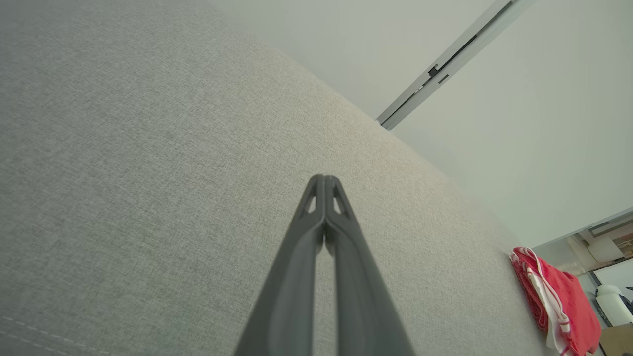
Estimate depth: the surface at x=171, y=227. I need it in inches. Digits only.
6.9
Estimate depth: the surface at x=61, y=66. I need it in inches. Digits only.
7.5
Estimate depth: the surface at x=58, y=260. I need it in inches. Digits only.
5.3
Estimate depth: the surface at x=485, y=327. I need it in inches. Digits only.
12.3
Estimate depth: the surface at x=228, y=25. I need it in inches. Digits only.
15.5
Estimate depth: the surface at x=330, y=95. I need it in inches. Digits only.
17.9
